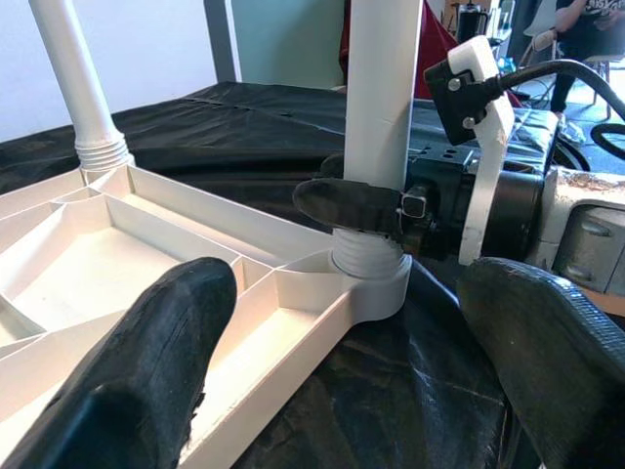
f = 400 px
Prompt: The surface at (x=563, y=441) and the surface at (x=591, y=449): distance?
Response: 0.6 cm

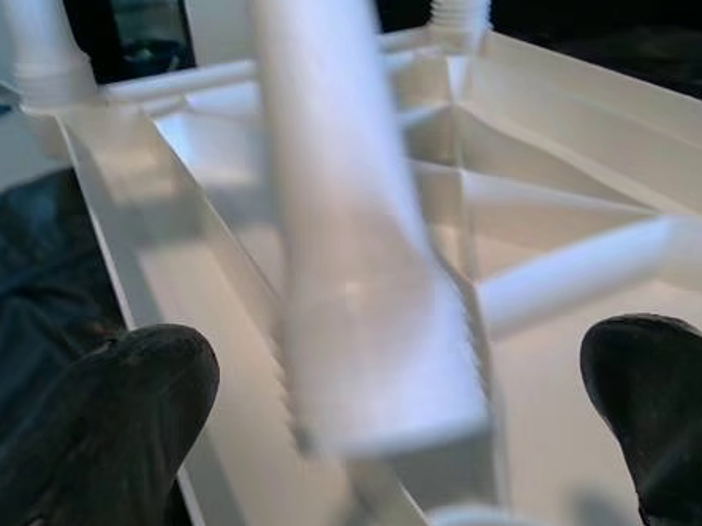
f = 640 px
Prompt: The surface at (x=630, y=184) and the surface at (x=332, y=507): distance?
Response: 24.7 cm

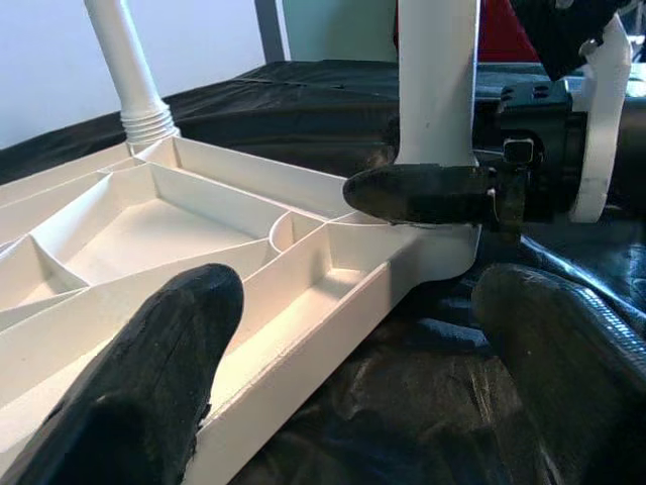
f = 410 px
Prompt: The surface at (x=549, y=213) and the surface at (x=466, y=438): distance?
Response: 10.2 cm

